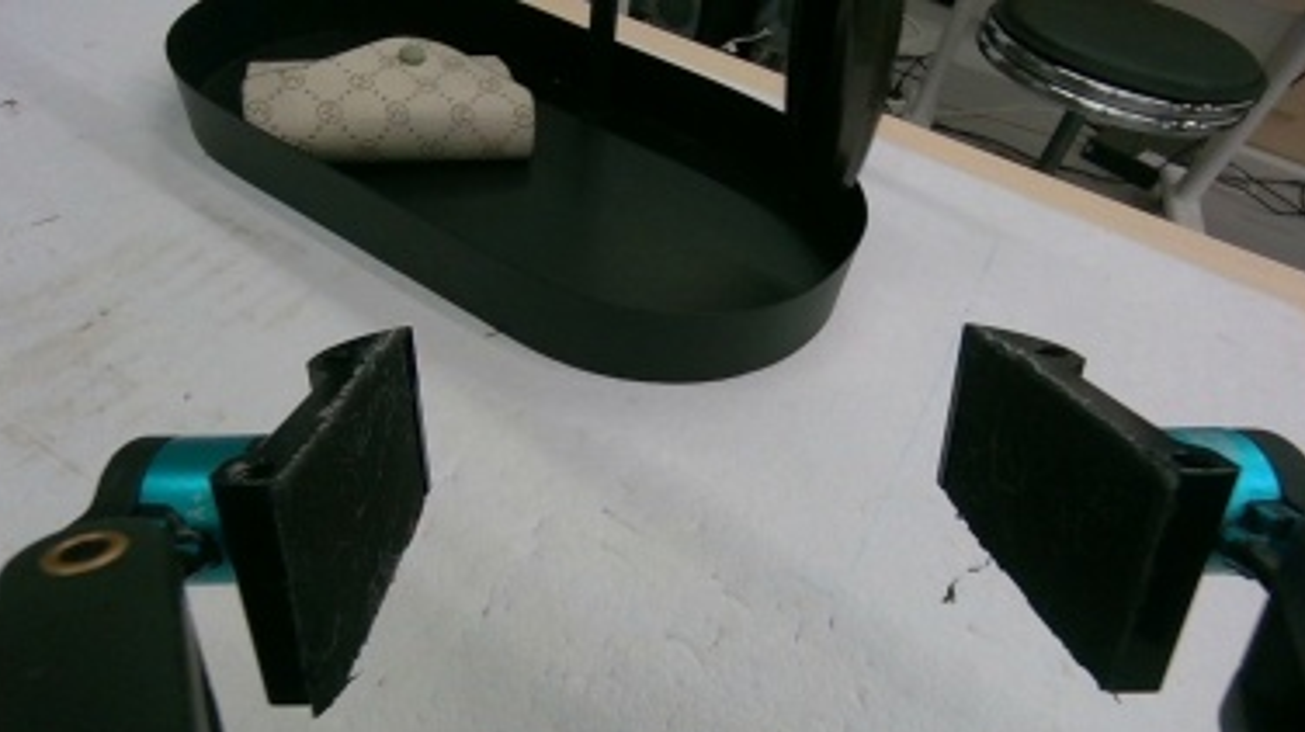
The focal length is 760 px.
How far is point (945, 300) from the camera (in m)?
0.292
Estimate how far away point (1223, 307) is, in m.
0.315
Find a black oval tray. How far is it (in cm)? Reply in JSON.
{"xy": [647, 251], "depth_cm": 28.8}
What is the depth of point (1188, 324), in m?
0.302
